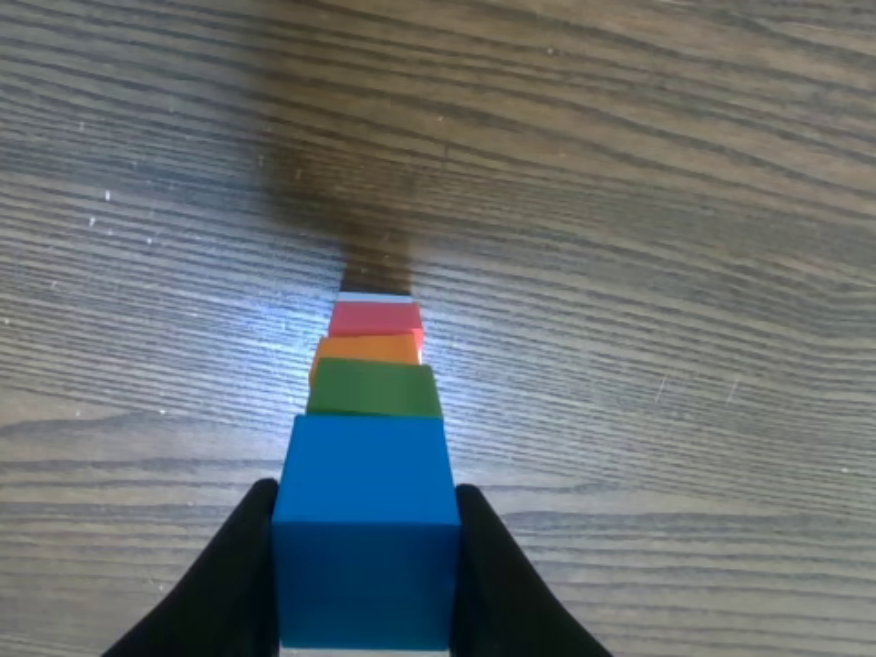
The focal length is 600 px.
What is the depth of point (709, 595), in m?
0.249
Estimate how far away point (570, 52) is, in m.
0.185
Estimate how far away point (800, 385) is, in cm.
21.8
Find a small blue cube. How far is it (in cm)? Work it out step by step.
Pixel: (367, 508)
Opposite edges: (272, 530), (458, 534)
Size in pixels = √((458 − 272)² + (534 − 530)²) = 186 px
Actual size ≈ 2.5 cm
Depth = focal length × actual size / size in pixels = 600 × 2.5 / 186 = 8.1 cm
